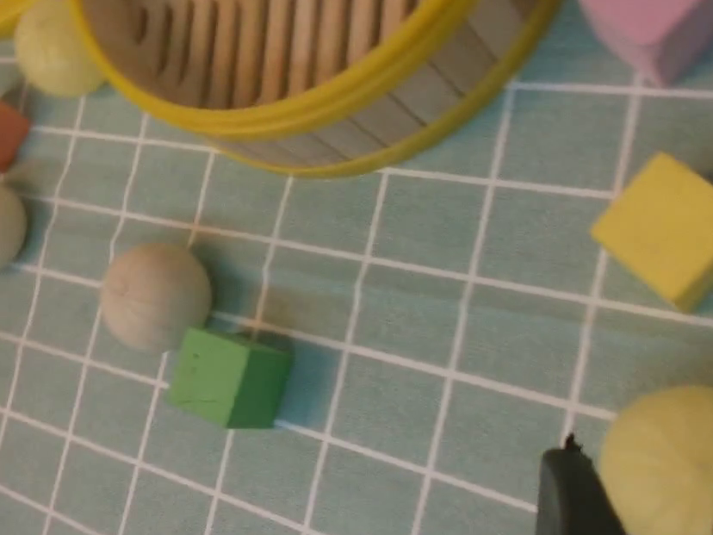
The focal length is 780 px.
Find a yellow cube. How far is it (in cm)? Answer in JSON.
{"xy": [672, 228], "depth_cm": 24.2}
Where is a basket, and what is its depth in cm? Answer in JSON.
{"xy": [306, 66], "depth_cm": 32.0}
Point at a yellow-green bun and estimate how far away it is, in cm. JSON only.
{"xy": [669, 437], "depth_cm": 23.7}
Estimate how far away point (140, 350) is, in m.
0.350
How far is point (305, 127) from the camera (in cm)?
28.3
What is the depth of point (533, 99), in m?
0.301
